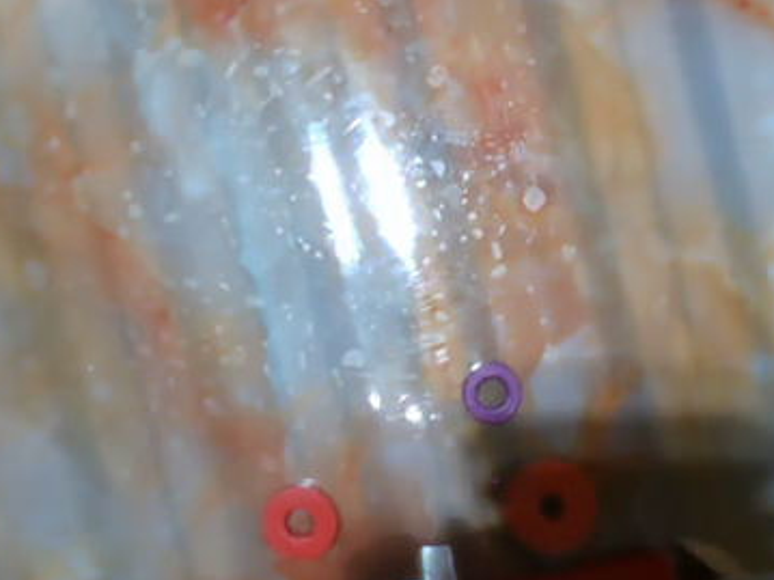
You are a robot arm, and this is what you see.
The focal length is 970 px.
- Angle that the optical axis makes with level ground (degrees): 88°
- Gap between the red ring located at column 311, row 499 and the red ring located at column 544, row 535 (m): 0.056 m
